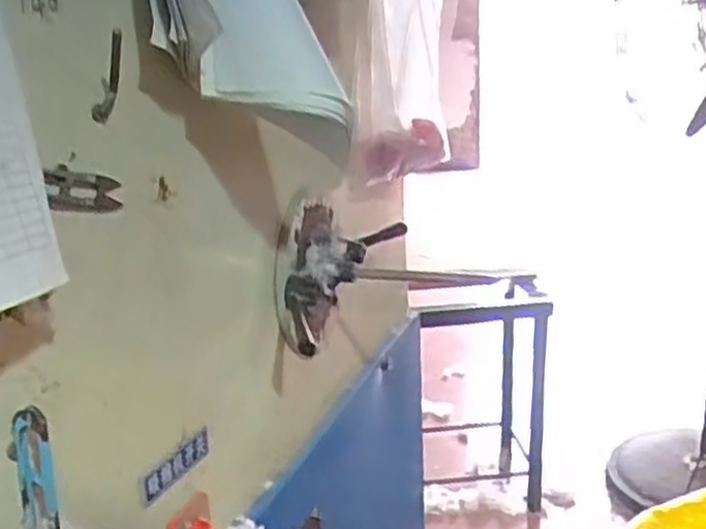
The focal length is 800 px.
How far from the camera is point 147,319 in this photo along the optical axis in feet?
2.094

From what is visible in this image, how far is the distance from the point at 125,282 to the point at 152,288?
0.028 meters

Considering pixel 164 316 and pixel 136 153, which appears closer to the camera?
pixel 136 153

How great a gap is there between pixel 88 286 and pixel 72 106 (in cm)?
12.6

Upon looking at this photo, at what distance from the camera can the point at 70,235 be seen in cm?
54.1

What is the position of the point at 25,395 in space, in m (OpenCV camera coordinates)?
(-0.206, 0.082, 0.503)

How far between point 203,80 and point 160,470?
31.8 centimetres

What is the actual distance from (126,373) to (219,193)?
0.177 metres

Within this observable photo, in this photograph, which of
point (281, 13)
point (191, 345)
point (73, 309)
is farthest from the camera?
point (191, 345)

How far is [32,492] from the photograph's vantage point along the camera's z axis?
505 millimetres

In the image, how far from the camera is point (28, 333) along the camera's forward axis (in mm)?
496

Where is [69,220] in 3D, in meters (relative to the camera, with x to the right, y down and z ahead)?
(-0.191, -0.030, 0.538)

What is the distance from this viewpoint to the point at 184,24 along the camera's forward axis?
566 millimetres

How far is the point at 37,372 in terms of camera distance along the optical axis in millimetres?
512

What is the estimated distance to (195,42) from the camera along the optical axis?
576mm

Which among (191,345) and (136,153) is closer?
(136,153)

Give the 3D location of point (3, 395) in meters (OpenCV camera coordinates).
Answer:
(-0.211, 0.079, 0.484)

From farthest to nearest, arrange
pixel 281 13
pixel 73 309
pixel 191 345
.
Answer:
1. pixel 191 345
2. pixel 281 13
3. pixel 73 309

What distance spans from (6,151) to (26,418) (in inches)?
6.63

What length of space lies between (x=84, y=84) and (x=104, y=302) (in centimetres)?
15.6

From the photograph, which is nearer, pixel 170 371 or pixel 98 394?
pixel 98 394

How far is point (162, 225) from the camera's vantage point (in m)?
0.633

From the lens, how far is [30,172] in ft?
1.469
